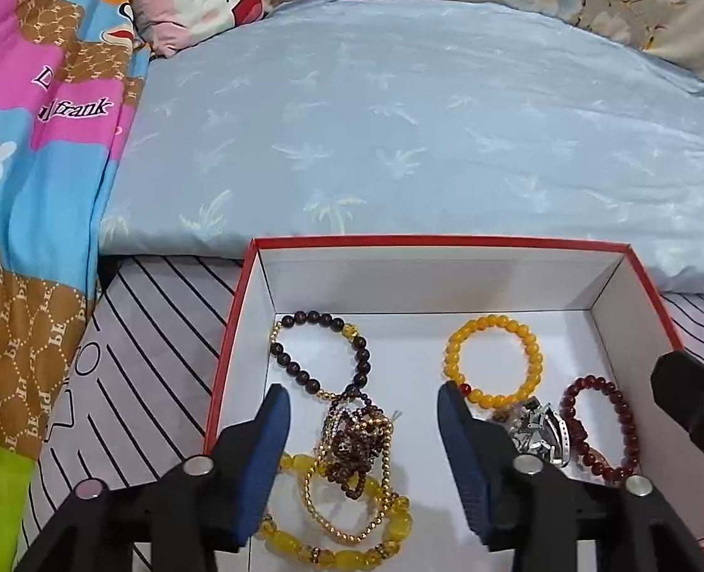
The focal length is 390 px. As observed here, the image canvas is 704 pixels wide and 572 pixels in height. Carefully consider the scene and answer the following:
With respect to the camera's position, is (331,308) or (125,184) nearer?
(331,308)

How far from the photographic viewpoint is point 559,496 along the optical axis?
6.1cm

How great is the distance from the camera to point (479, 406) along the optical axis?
0.201m

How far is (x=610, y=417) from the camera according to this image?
0.619 ft

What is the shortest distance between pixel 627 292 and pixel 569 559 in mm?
208

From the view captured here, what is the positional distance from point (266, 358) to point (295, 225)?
8.6 centimetres

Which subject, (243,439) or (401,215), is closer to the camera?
(243,439)

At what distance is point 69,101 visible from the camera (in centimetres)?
30.9

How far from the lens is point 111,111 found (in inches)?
12.30

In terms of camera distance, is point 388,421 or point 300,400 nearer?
point 388,421

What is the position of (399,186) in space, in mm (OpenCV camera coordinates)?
(34, -72, 272)

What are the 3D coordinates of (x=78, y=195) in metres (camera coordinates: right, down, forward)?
(-0.225, -0.075, 0.255)

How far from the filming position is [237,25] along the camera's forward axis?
638 millimetres

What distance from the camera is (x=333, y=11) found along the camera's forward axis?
658 mm

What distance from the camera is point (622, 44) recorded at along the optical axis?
0.684 metres

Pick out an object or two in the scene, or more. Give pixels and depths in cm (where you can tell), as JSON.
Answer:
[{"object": "red box", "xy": [425, 243], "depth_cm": 20.0}, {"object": "pale blue quilt", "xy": [425, 120], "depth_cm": 34.2}, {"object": "gold bead chain", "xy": [349, 511]}, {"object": "dark bead bracelet", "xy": [321, 350]}, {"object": "yellow chunky bracelet", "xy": [299, 545]}]

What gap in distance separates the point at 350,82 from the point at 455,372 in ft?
1.133

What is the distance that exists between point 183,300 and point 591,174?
35.8 cm
